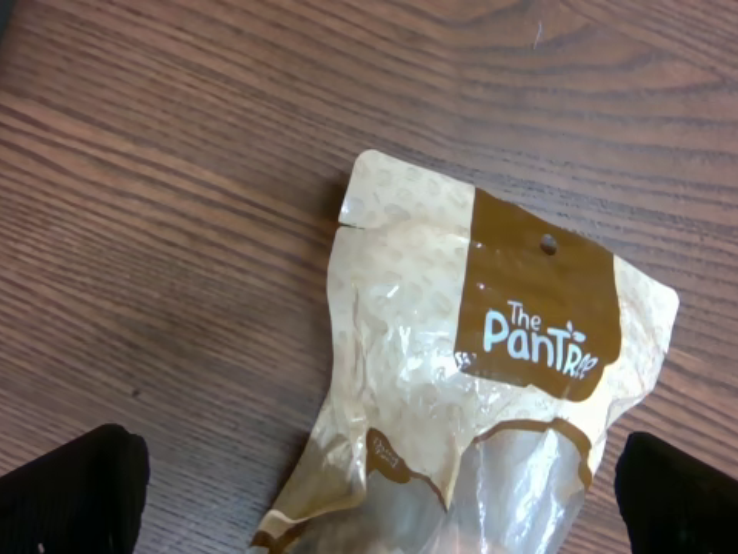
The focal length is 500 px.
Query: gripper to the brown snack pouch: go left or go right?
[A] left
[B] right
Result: B
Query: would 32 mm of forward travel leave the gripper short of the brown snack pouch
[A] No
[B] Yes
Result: B
